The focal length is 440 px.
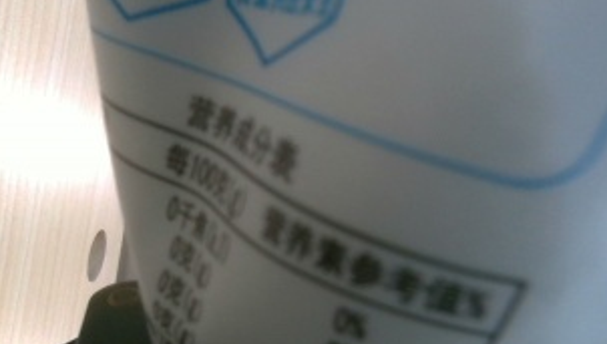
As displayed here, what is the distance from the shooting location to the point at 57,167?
26.1cm

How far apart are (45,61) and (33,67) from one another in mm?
14

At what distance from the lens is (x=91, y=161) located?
31.6 cm

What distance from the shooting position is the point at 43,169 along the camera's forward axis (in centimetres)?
24.3

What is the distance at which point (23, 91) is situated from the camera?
21.5cm

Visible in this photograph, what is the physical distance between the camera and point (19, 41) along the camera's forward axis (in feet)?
0.682

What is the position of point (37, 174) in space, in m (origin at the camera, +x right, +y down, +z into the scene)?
(-0.153, 0.001, 0.237)

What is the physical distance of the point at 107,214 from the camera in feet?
1.193

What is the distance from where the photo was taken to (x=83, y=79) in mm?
292

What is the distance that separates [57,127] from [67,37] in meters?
0.057

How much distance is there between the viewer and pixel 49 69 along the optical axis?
24.1cm

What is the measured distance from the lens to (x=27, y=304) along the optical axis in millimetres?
234

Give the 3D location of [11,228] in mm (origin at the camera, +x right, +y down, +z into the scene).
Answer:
(-152, 29, 211)

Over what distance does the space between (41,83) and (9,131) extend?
0.135ft

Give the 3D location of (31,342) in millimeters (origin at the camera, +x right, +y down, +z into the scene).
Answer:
(-162, 102, 240)
